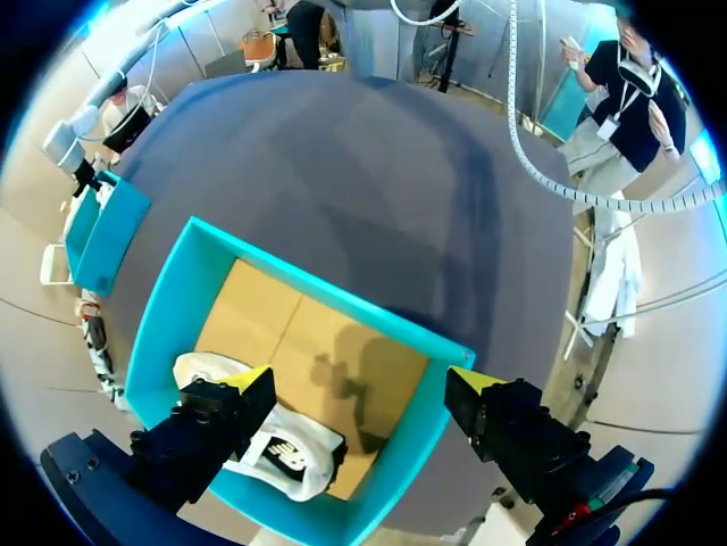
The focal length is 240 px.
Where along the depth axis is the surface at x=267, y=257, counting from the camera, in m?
0.234 m.
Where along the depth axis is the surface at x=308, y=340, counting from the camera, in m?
0.342 m.
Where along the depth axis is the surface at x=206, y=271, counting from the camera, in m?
0.320 m.
